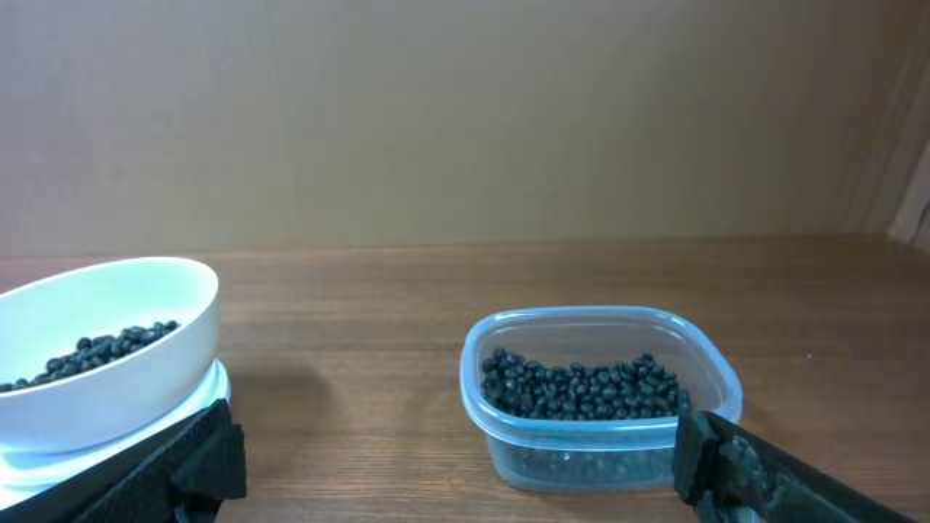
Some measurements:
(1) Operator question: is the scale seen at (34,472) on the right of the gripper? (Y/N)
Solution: N
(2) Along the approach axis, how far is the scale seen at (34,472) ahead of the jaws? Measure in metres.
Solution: Around 0.123 m to go.
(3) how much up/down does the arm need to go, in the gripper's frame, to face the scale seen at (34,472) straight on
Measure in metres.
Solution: Go 0.154 m down.
